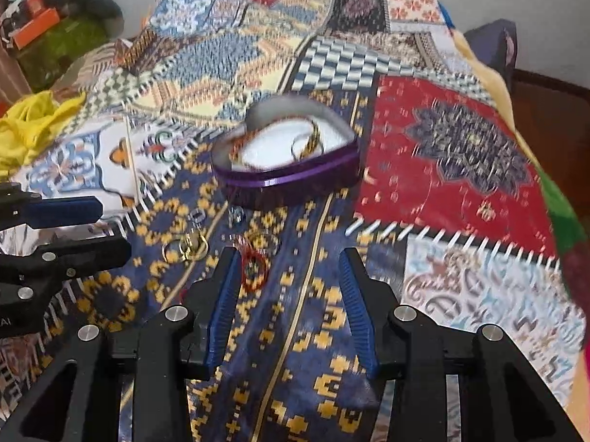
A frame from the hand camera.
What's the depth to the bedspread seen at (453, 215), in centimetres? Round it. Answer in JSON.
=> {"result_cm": 17}
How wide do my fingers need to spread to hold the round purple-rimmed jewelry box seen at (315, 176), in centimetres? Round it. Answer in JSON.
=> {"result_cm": 10}
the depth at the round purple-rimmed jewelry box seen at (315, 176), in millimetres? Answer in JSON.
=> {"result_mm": 186}
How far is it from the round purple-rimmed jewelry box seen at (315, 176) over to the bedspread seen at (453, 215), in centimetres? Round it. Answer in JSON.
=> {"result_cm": 9}
